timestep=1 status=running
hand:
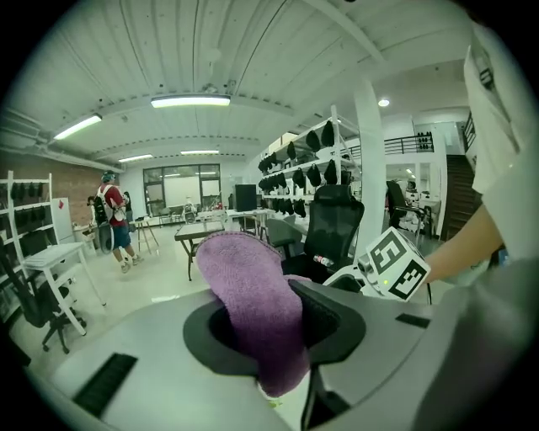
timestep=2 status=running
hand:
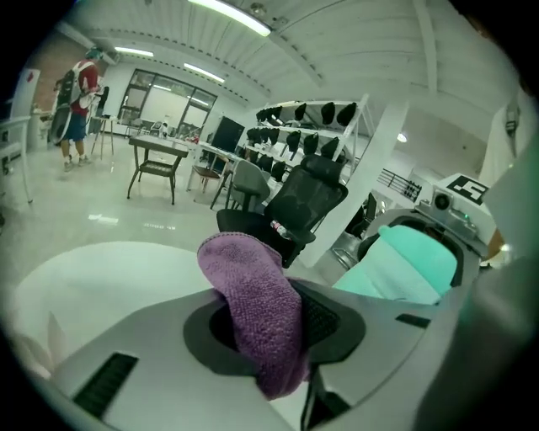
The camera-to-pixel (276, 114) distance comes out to 1.71 metres.
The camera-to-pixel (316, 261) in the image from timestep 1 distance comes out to 1.13 metres.
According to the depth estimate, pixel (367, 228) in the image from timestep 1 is 1.33 metres from the camera.
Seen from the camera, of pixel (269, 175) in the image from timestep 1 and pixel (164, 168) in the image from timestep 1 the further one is pixel (164, 168) in the image from timestep 1.
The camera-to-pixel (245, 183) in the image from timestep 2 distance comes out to 1.10 metres.
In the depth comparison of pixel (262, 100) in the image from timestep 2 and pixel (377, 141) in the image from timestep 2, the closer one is pixel (377, 141) in the image from timestep 2.
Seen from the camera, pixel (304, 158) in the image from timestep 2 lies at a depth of 1.01 metres.
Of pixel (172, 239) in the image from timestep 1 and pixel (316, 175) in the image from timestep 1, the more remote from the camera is pixel (172, 239) in the image from timestep 1.
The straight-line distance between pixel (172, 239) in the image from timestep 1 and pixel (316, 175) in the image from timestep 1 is 3.75 metres.
